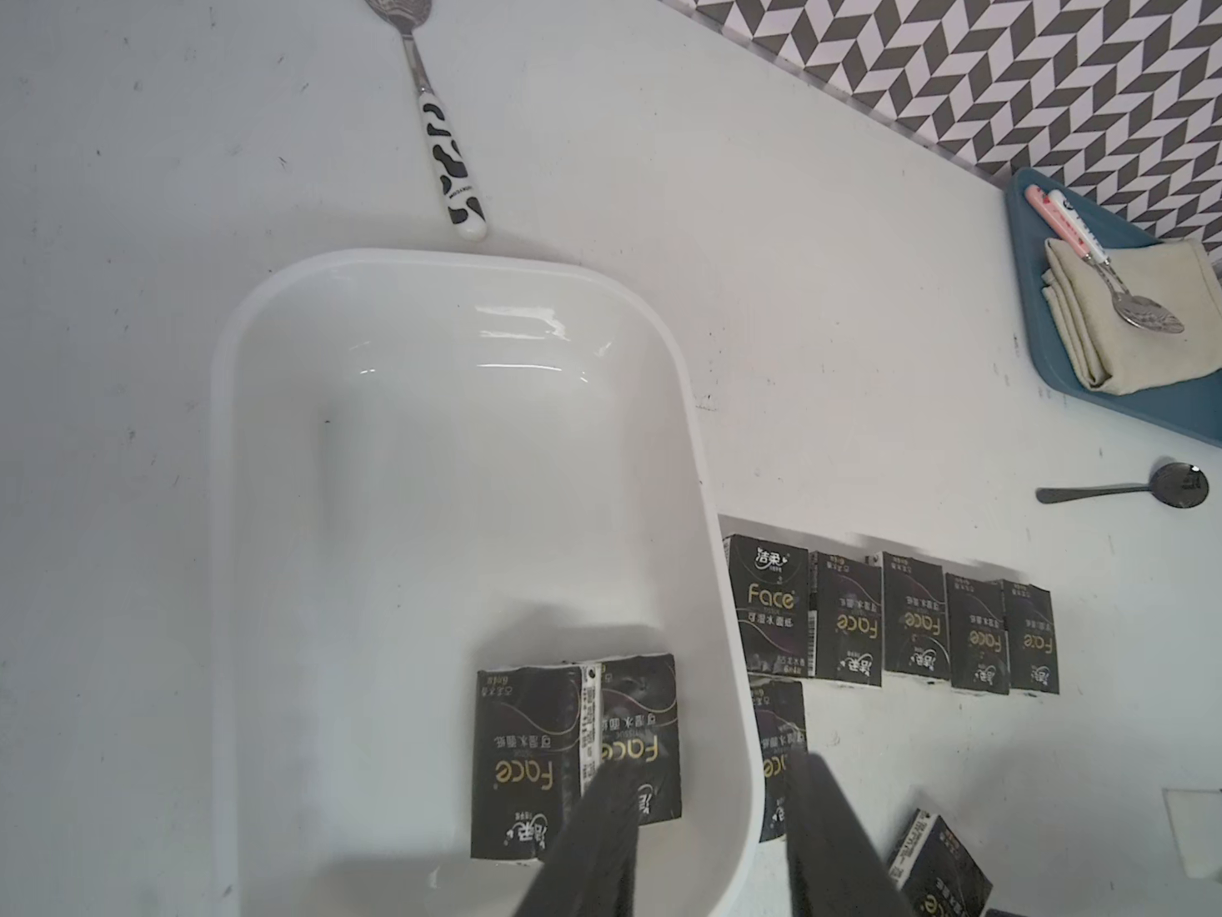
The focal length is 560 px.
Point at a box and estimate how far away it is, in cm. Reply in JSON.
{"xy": [443, 260], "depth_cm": 22.2}
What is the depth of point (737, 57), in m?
0.432
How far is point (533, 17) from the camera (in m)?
0.365
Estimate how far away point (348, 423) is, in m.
0.250
